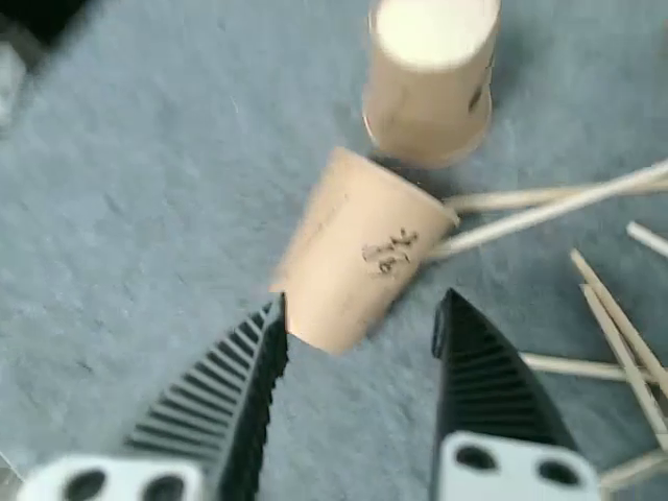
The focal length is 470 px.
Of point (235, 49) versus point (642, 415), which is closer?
point (642, 415)

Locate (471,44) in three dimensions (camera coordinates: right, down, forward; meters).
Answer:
(0.054, -0.082, 0.186)

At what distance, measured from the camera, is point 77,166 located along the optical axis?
11.70 inches

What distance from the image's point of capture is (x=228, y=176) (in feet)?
0.91

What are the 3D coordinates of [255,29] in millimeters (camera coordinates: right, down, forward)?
(-48, -138, 290)

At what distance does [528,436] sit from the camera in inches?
3.18

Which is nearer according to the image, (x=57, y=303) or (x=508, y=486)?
(x=508, y=486)

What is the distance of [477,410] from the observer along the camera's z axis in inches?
3.41

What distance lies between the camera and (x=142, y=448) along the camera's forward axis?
0.08 m

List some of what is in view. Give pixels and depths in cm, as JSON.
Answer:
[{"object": "upturned cup", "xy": [430, 78], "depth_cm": 19.5}]

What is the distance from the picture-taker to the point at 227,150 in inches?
11.04

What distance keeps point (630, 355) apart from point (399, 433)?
120 mm

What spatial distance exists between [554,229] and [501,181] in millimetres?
37

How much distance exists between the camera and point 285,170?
27.2 centimetres

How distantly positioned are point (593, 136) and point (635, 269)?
73 mm

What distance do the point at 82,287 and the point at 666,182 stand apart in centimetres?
32.5

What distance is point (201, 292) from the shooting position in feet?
0.89

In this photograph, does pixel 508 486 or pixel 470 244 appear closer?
pixel 508 486
